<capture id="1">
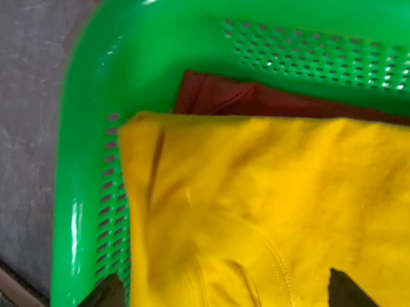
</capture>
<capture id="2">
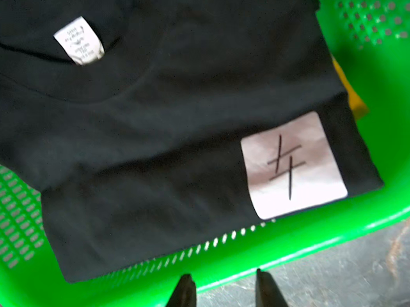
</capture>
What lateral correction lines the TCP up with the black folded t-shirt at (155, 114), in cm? left 5.0 centimeters
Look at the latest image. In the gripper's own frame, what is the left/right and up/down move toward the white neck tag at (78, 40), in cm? left 10.8 centimeters / up 6.4 centimeters
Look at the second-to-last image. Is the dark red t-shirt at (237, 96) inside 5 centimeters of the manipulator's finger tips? no
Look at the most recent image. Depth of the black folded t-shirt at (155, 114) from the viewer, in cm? 19.3 centimeters
